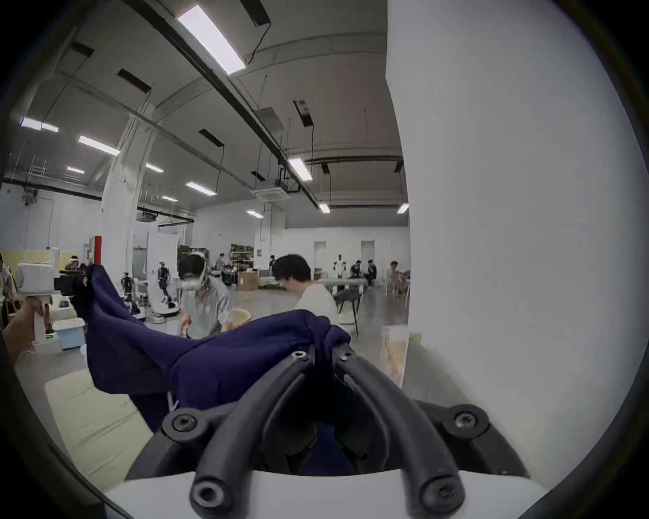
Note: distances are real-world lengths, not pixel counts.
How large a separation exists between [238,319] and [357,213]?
313.31 inches

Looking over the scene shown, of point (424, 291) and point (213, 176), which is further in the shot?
point (213, 176)

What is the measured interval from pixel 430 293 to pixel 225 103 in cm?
595.0

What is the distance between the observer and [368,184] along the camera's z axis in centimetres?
888.5

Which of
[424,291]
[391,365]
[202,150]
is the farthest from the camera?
[202,150]

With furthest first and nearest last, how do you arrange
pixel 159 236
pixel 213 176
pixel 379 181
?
pixel 379 181
pixel 213 176
pixel 159 236

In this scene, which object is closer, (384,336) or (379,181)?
(384,336)

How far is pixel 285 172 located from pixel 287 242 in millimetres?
4110

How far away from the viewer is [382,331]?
10.298ft

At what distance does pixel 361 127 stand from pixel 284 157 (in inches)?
109.60

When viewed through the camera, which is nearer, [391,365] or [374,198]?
[391,365]

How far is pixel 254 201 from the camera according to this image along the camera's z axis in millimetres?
9320

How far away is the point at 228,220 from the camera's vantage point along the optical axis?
30.779ft

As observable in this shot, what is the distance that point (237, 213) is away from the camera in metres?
9.35

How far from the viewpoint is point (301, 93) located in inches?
140.96

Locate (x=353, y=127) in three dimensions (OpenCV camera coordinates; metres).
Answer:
(0.889, -4.056, 4.935)

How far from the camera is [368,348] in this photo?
254.8 centimetres

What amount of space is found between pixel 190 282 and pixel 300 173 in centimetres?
410.9

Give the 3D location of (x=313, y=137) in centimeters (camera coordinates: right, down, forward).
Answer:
(-36.5, -406.5, 552.3)

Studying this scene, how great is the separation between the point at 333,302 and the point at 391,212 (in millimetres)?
8251

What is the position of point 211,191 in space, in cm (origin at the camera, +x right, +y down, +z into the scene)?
(-373.5, -228.1, 539.6)

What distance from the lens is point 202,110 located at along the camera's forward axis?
3549 mm

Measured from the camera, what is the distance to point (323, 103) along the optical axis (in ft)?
13.08
